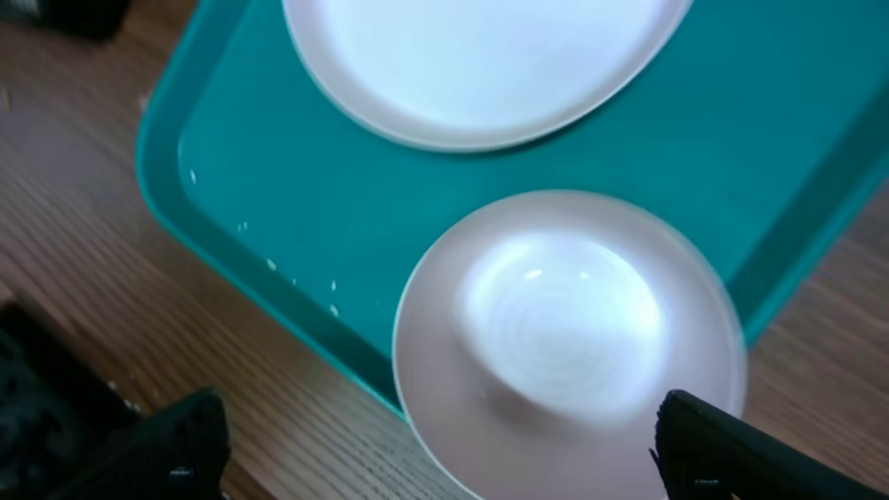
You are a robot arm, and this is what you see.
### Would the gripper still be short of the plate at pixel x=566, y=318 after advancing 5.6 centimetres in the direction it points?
Yes

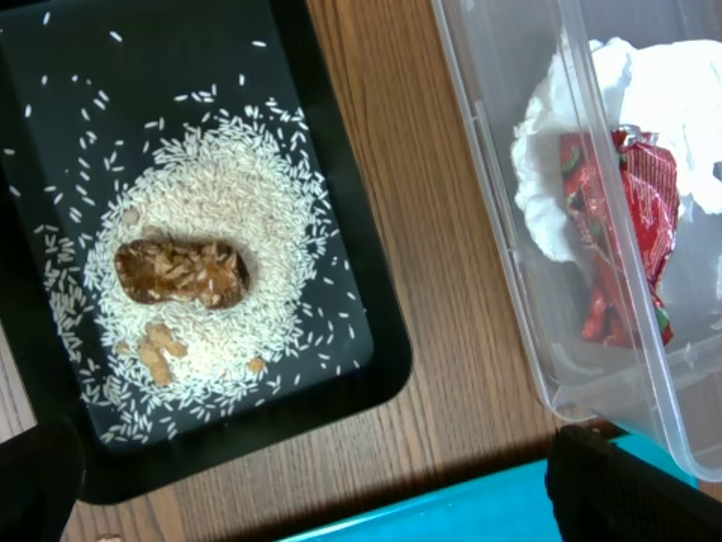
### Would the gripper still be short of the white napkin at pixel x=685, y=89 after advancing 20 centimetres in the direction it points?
Yes

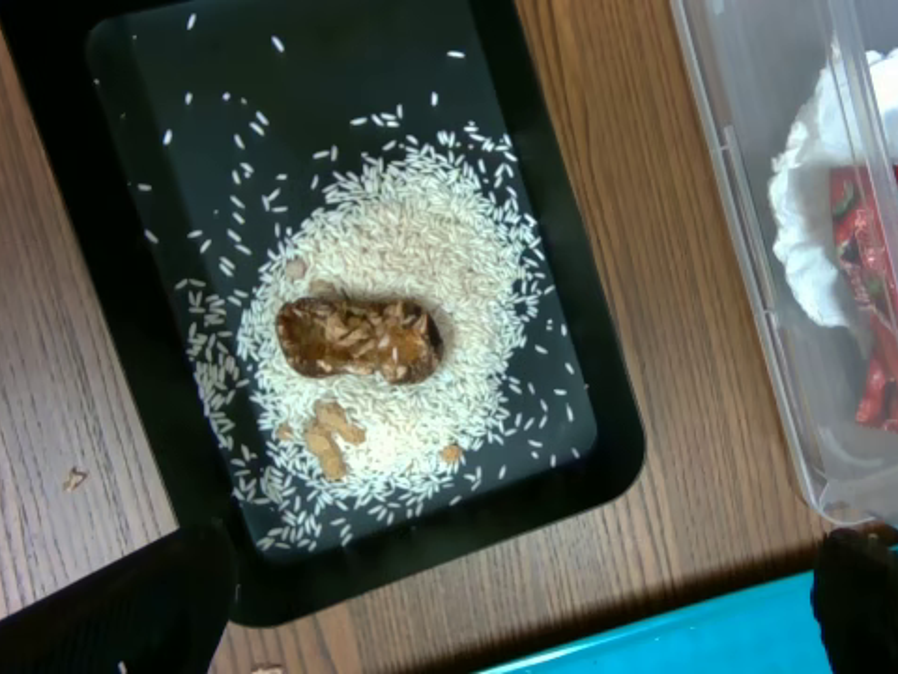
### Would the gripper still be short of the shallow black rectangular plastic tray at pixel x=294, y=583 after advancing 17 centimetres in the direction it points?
No

